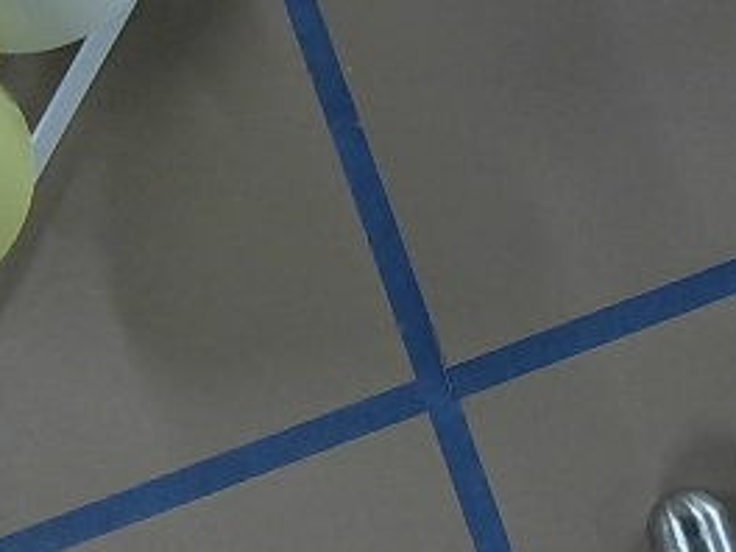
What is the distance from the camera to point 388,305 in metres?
0.391

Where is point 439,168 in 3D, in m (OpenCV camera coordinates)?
(0.021, -0.032, 0.391)

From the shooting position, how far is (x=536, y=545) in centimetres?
37.7

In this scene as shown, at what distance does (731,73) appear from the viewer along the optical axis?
1.239ft

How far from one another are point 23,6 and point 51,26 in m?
0.015

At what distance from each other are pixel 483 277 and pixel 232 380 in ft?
0.263

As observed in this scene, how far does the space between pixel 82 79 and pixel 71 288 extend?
0.208 feet

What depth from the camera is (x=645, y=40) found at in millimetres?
383

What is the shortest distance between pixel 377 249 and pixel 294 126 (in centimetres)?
4.6

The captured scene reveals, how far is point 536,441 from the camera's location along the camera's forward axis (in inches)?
14.93

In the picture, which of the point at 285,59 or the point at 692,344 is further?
the point at 285,59

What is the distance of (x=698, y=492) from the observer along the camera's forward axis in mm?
359

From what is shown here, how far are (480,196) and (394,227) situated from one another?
1.08 inches

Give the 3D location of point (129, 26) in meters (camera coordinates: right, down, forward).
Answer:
(-0.073, -0.078, 0.413)

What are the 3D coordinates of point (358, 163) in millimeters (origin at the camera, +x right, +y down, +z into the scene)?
(-3, -34, 396)

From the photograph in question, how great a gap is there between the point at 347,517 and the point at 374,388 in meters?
0.038

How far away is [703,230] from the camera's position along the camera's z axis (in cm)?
37.5

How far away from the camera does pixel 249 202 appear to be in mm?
401

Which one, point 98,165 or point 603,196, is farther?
point 98,165

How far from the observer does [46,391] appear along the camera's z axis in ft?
1.335
